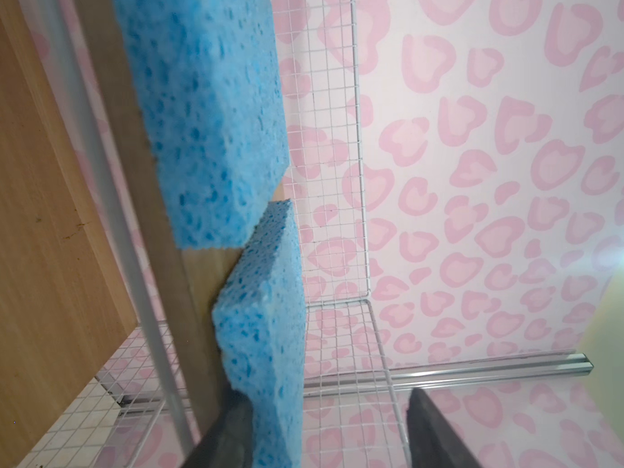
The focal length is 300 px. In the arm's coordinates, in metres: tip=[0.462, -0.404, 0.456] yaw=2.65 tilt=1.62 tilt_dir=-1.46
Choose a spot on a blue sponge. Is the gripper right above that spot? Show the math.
Blue sponge: pixel (264, 337)
Going straight down, the gripper lands at: (282, 412)
Gap right in the picture ≈ -0.024 m
Gap up in the picture ≈ -0.014 m, ignoring height (the point only appears above the landing spot because of the viewpoint)
Picture right, in the arm's axes = (cos(yaw), sin(yaw)) = (cos(2.65), sin(2.65)) = (-0.882, 0.472)
Picture up, in the arm's axes = (-sin(yaw), cos(yaw)) = (-0.472, -0.882)
Move = gap right · picture right + gap up · picture up = -0.024 · (-0.882, 0.472) + (-0.014) · (-0.472, -0.882) = (0.028, 0.001) m
Target = tip + move = (0.462, -0.404) + (0.028, 0.001) = (0.490, -0.403) m
Distance to move = √(0.028² + 0.001²) = 0.028 m
Lined up (within 0.02 m)? 0.028 ≥ 0.02, so no
